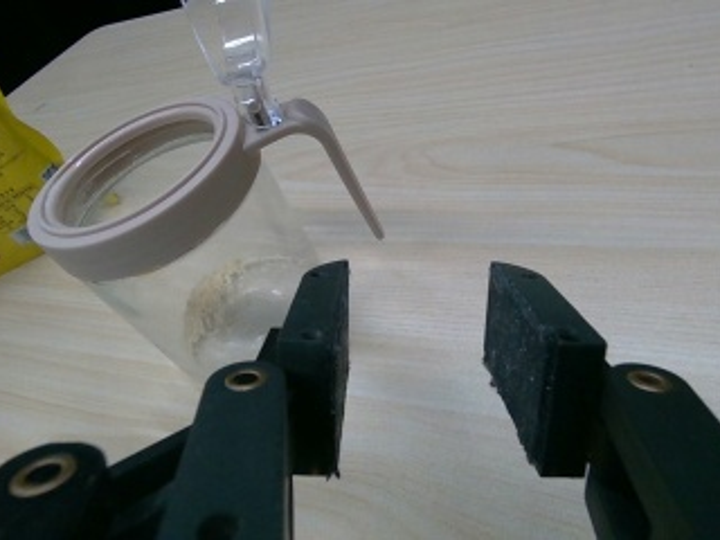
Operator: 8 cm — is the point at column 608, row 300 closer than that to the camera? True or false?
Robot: false
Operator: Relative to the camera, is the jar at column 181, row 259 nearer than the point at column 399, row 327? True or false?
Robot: true
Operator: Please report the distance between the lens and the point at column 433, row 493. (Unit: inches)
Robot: ~6.2 in
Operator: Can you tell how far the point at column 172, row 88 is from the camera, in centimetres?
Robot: ~46.7 cm
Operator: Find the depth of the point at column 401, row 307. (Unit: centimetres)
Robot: ~21.3 cm
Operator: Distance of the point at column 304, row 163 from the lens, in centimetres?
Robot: ~31.0 cm
